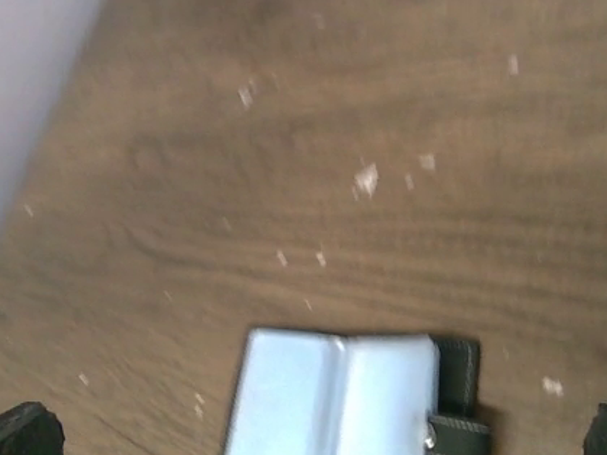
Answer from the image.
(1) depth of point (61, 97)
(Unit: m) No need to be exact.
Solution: 0.71 metres
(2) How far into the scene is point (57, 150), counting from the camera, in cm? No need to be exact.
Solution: 65 centimetres
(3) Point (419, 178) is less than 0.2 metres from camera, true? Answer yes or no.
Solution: no
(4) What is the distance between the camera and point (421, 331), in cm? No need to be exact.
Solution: 30 centimetres
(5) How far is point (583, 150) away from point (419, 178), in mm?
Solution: 92 millimetres
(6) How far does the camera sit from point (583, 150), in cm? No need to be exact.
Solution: 29 centimetres
